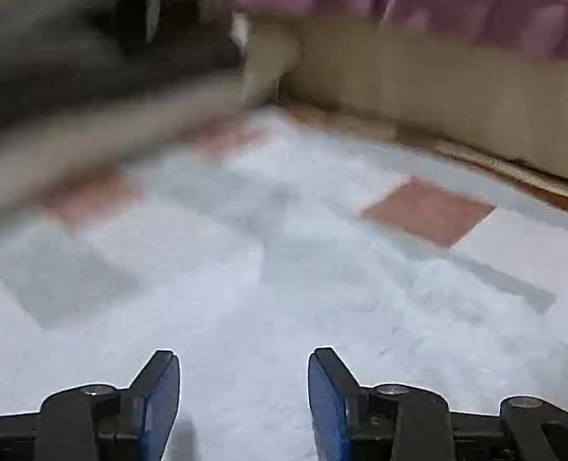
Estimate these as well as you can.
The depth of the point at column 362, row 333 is 28.7 cm.
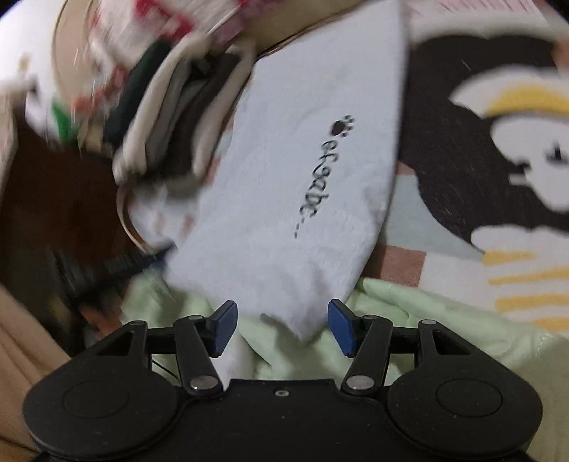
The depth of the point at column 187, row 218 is 52.8 cm.
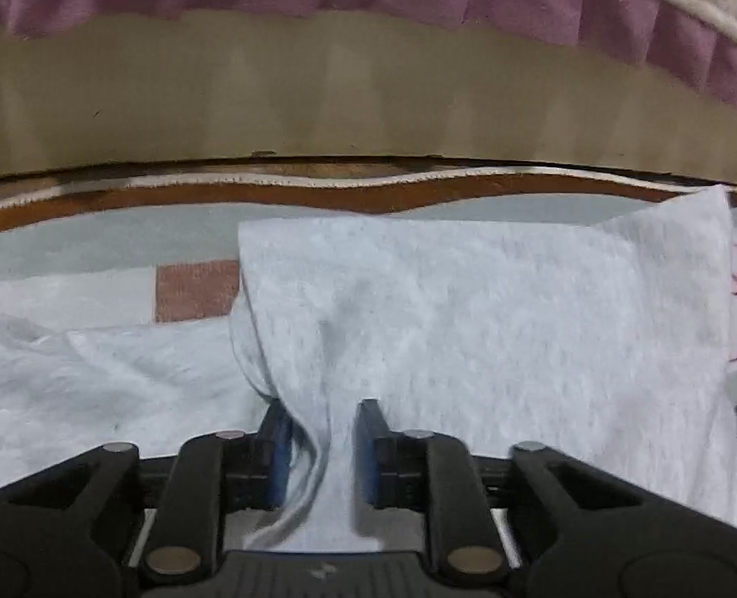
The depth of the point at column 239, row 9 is 19.3 cm.
